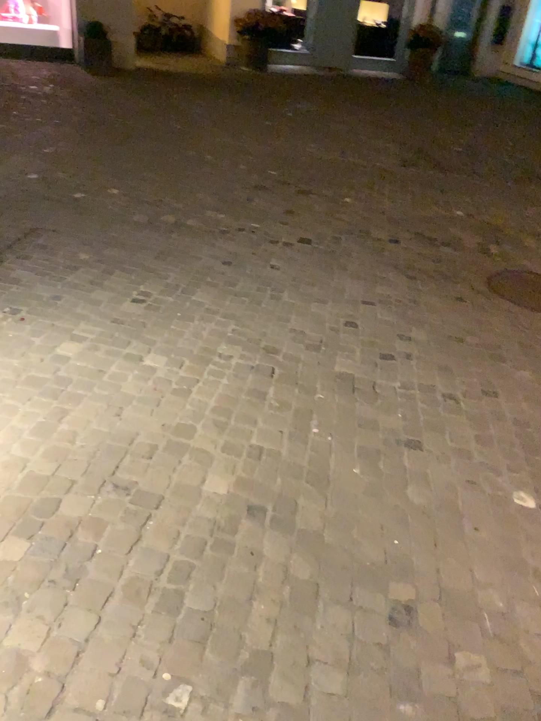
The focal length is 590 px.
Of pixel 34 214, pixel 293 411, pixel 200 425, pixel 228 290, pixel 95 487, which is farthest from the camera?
pixel 34 214

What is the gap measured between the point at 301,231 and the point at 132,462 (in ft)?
9.38

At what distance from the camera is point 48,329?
3025 mm

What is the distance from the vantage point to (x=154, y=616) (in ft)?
5.45

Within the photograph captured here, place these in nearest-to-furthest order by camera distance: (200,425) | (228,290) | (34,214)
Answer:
(200,425), (228,290), (34,214)

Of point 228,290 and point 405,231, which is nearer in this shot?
point 228,290

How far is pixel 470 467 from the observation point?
7.92 feet

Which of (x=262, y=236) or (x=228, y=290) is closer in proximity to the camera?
(x=228, y=290)

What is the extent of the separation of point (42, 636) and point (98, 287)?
2277 mm

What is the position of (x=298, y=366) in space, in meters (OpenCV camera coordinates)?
(0.15, 0.07, 2.96)

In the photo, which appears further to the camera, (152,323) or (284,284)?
(284,284)

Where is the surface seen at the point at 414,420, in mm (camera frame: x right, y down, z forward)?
(649, 300, 2666)

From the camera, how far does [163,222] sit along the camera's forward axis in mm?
4504

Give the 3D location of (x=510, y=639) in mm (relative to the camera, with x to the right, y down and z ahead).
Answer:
(709, 846, 1754)

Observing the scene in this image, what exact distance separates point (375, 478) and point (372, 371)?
0.79m

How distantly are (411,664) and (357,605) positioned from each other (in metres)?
0.22

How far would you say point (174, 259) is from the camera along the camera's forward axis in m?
3.97

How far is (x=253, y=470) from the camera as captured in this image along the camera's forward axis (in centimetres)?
224

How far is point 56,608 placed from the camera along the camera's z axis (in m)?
1.65

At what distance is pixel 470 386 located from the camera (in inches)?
117

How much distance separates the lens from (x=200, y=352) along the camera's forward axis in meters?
2.97

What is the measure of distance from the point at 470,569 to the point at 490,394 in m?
1.19

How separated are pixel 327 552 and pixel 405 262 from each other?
2.90m
